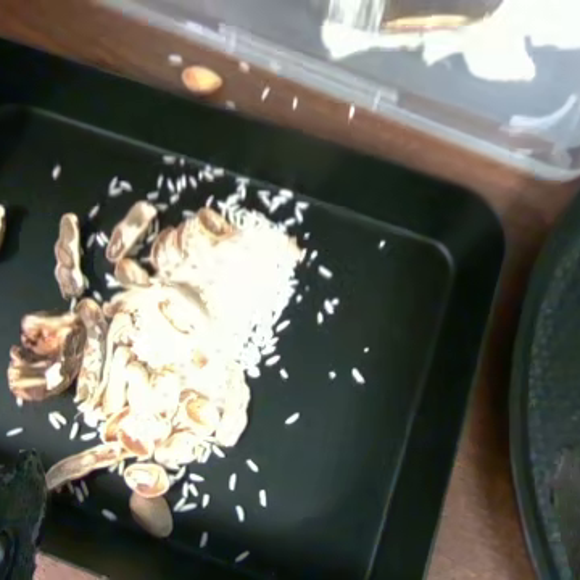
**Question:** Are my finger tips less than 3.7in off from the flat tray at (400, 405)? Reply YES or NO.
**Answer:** NO

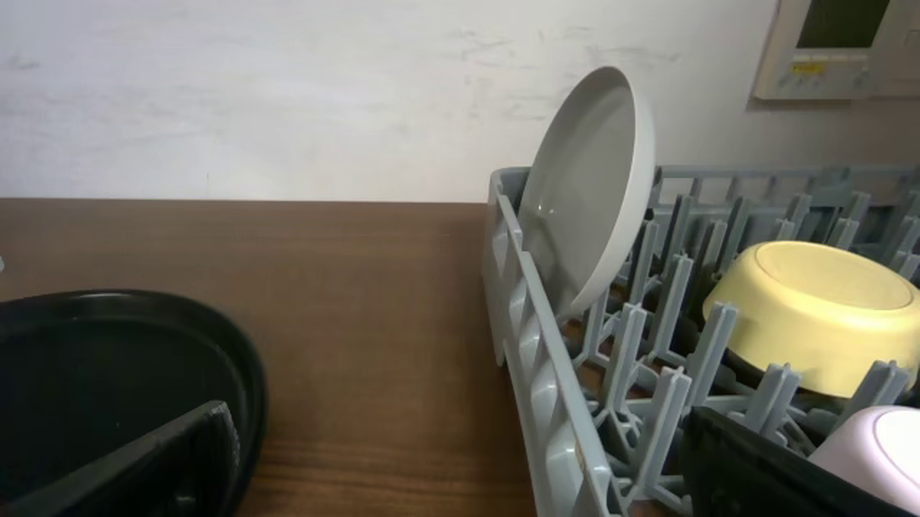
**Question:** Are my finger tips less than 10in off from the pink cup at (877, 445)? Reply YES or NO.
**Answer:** YES

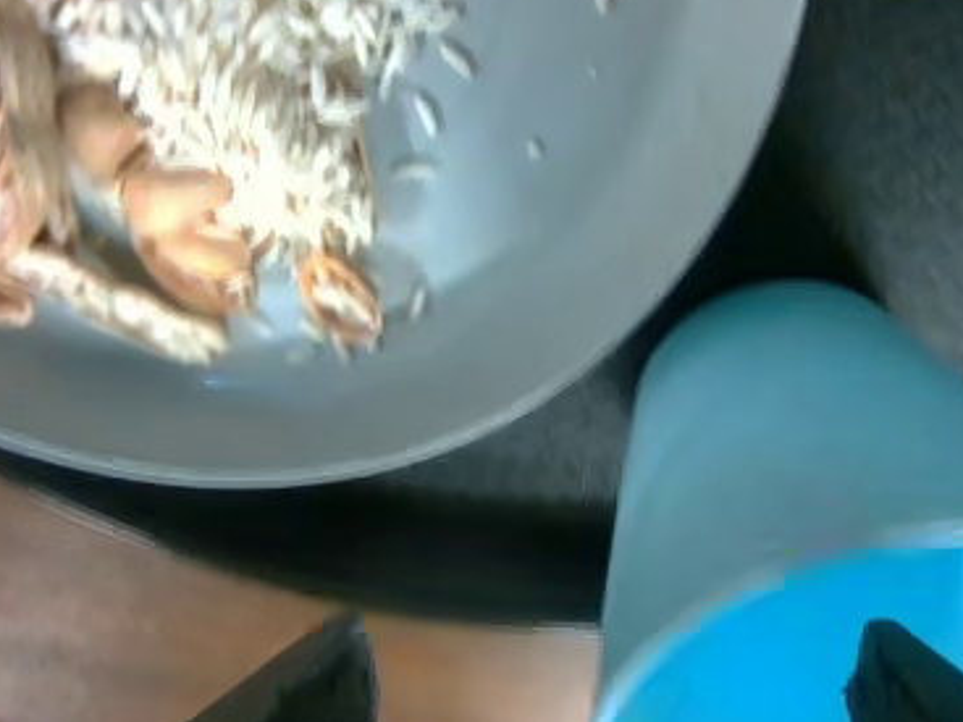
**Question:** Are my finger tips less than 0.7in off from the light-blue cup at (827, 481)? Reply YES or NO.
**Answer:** NO

